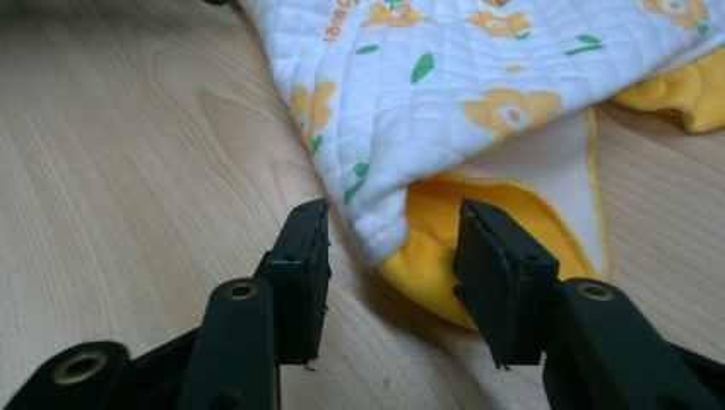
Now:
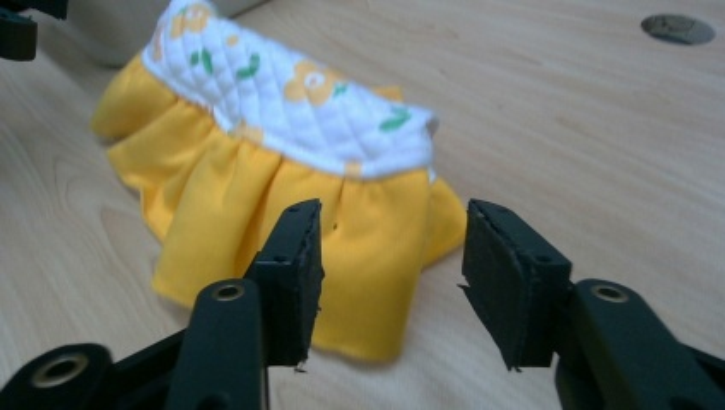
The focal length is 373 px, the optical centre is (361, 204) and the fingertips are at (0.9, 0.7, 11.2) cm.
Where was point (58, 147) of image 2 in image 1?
[139, 12]
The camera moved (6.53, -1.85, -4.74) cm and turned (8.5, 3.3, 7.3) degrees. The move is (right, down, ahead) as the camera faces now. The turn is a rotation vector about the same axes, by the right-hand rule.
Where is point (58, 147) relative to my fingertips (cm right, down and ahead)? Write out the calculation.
Match in image 1: (139, 12)
Lens distortion: small
Corrected for the turn = (139, 12) rotated by (-8.5, -3.3, -7.3) degrees = (104, 101)
Parallax in x = 104 - 58 = 46 px
Pixels from centre = 104 - 361 = -257 px
Depth = (focal length * move right - pixels from centre * move ahead) / parallax = (373 * 6.53 - (-257) * (-4.74)) / 46 = (2435.69 - 1218.18) / 46 = 1217.51 / 46 = 26.5 cm
Right of the camera ≈ -21.8 cm
Down from the camera ≈ -4.1 cm
Offset = (right, down, depth) - fingertips = (-21.8, -4.1, 26.5) - (0.9, 0.7, 11.2) = (-22.7, -4.8, 15.3) cm
Would the fingertips close on that exact spot? no
